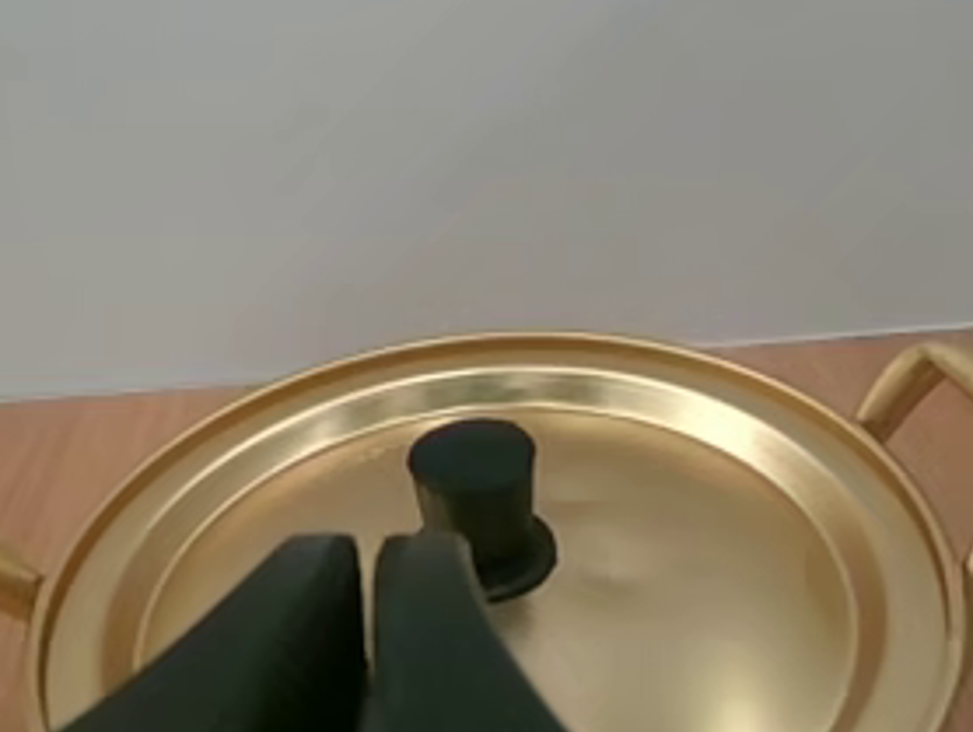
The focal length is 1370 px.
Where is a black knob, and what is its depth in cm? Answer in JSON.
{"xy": [474, 495], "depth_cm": 24.0}
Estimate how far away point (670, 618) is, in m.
0.240
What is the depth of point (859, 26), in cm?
40.5
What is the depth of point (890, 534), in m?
0.254
